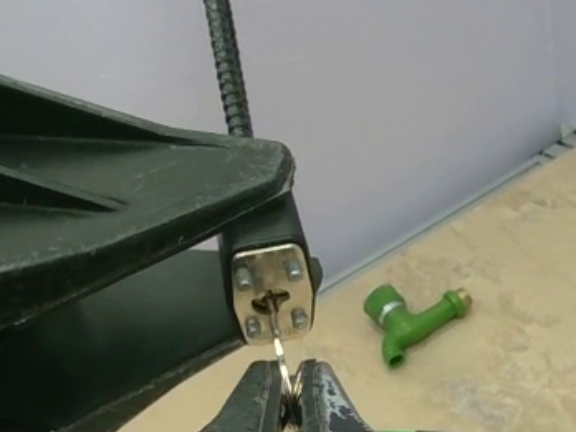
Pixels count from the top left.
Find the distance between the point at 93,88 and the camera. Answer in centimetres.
about 67.7 centimetres
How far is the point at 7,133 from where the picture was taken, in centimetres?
about 16.9 centimetres
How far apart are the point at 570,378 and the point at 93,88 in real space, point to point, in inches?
about 19.6 inches
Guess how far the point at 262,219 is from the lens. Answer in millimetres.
about 149 millimetres
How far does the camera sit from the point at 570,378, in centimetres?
about 59.4 centimetres
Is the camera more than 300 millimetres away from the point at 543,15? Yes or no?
yes
